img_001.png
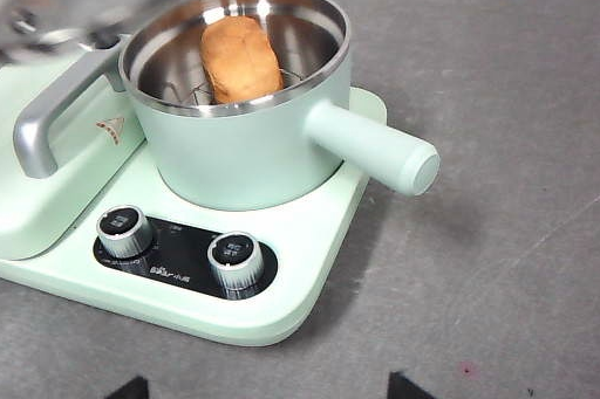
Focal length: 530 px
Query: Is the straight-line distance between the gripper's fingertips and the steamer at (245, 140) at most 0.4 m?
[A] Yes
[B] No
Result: A
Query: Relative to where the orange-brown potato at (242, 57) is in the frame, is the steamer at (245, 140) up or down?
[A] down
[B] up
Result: A
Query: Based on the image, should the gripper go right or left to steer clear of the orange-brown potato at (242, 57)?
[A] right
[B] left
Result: A
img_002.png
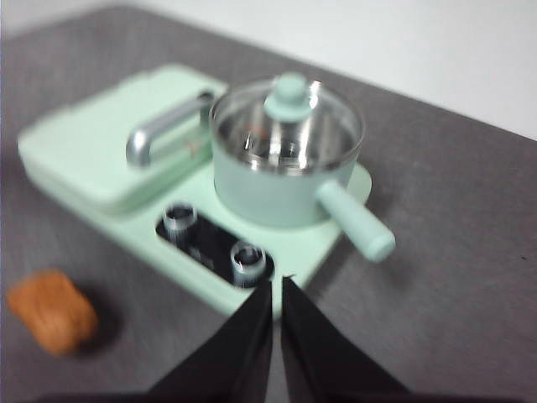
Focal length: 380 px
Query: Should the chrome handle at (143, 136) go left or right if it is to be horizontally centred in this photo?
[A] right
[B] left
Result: A
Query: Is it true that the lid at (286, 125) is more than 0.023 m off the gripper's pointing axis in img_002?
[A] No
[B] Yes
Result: A
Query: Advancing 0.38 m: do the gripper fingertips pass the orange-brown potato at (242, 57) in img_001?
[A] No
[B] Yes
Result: B
